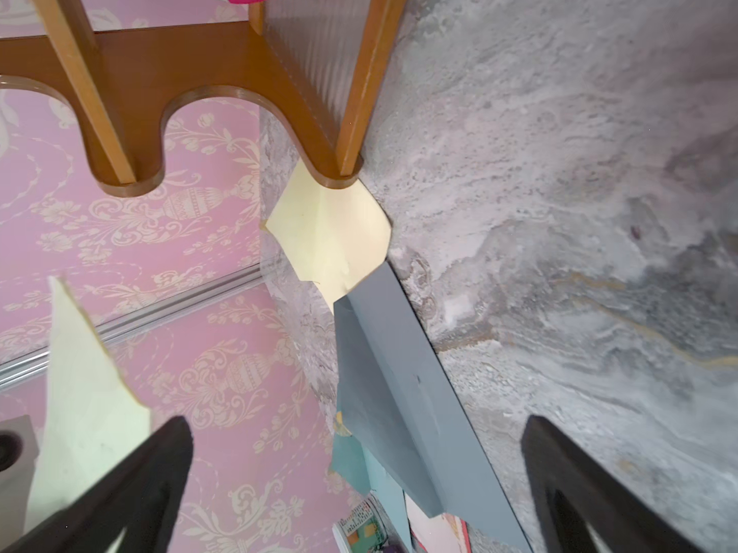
Under 0.1 m from my fingertips to the grey envelope? Answer: nope
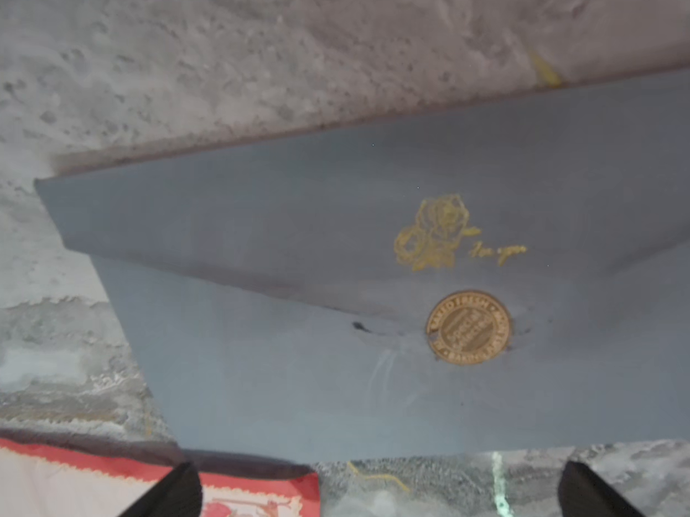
Under 0.2 m from my fingertips to the envelope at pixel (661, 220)? Answer: yep
